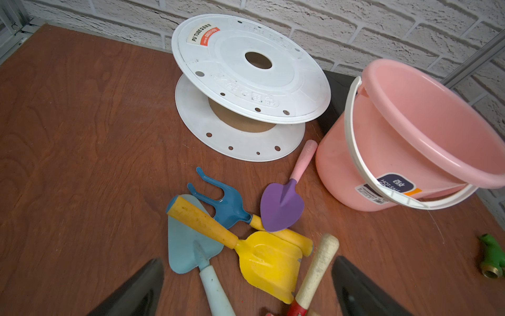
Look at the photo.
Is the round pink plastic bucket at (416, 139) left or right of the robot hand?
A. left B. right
B

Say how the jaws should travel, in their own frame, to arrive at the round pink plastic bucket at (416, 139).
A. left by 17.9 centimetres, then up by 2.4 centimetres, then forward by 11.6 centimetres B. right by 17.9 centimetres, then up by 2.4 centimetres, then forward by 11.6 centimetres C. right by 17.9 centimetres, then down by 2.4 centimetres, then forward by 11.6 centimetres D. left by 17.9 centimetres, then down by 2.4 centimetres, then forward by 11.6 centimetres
B

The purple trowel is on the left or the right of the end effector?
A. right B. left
A

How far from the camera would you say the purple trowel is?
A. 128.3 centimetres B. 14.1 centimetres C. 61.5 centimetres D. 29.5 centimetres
D

